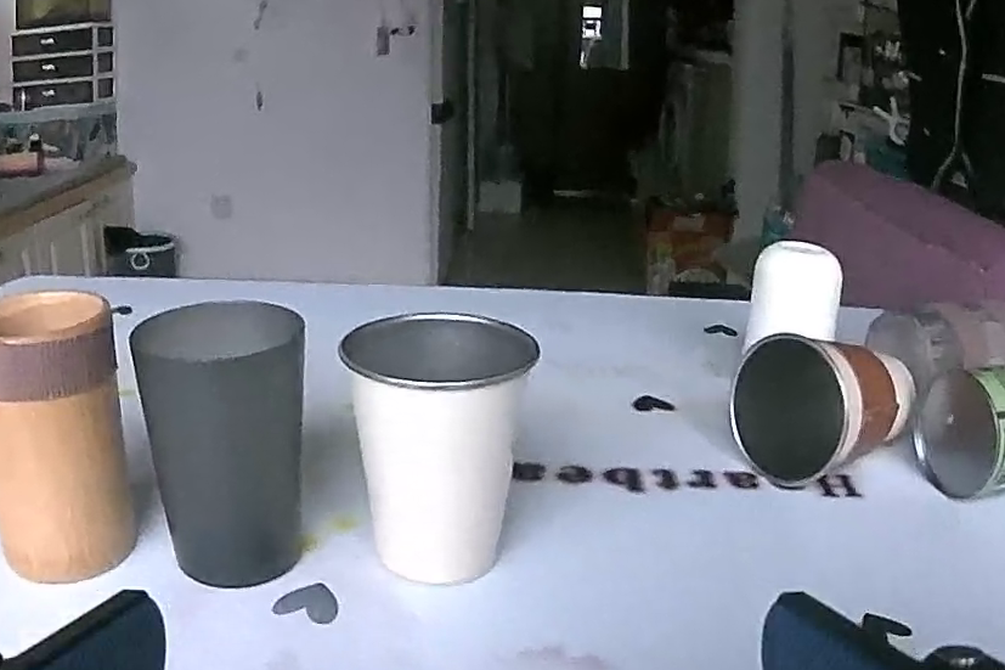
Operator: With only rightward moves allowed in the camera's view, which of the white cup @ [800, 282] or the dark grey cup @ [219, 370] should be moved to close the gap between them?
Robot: The dark grey cup
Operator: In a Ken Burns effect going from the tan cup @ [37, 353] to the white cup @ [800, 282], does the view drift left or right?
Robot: Right
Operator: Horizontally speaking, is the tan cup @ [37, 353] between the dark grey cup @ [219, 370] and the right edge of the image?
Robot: No
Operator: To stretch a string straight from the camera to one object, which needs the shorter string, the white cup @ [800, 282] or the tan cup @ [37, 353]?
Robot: The tan cup
